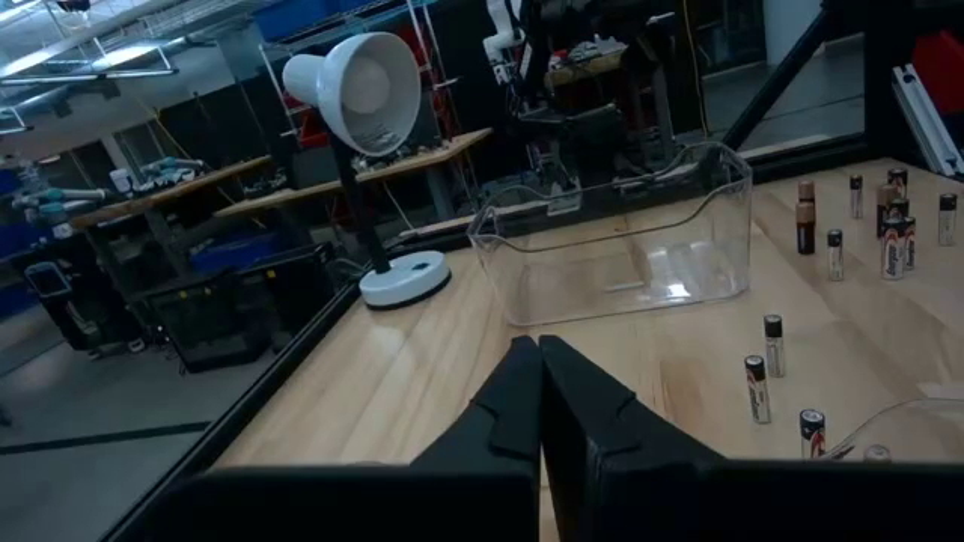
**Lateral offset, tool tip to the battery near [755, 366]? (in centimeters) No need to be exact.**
Just about 15 centimeters right.

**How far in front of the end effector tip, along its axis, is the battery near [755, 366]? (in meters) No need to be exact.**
Close to 0.15 meters.

